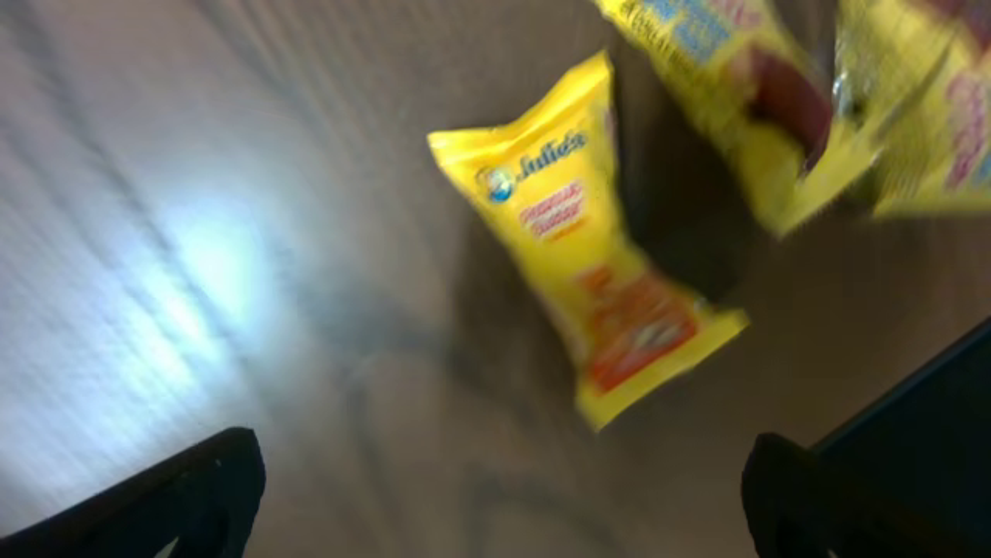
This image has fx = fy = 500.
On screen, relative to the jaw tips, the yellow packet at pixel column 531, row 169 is higher.
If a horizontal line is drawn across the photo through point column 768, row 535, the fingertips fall above it.
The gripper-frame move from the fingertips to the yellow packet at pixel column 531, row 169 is 1.1 centimetres to the right, 3.3 centimetres up and 9.0 centimetres forward.
